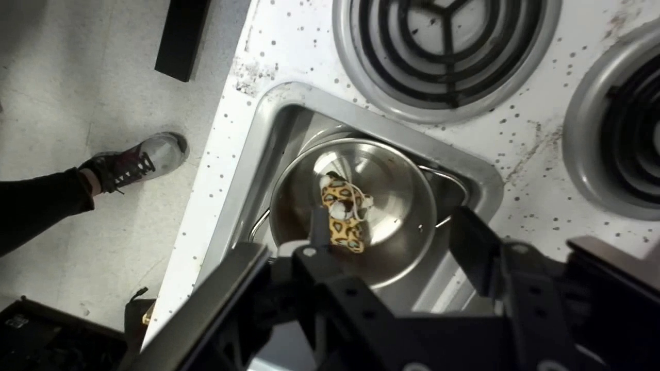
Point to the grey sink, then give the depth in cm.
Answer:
(296, 95), 25.3 cm

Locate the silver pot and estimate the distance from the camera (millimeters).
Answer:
(397,198), 282 millimeters

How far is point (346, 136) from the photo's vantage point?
10.54 inches

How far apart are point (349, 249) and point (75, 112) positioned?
0.856 meters

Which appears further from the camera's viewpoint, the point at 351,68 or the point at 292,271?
the point at 351,68

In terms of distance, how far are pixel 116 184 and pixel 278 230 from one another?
67.2 cm

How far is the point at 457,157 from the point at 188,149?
73.8 cm

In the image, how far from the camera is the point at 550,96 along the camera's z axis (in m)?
0.243

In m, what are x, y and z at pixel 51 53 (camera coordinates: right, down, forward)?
(-0.605, -0.289, 0.825)

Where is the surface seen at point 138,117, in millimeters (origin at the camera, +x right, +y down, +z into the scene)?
(-429, -154, 854)

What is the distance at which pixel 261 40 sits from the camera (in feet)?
0.805

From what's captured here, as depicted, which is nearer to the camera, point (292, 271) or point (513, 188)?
point (292, 271)

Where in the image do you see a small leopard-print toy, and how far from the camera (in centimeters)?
[342,192], 27.8 centimeters

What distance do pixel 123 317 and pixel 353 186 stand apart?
1.056 m

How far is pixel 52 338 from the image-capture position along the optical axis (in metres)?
1.029

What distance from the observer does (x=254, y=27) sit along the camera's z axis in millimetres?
243

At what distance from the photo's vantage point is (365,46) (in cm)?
23.3

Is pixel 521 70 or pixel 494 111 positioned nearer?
pixel 521 70

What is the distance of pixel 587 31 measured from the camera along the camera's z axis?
229mm

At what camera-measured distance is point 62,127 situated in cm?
88.2
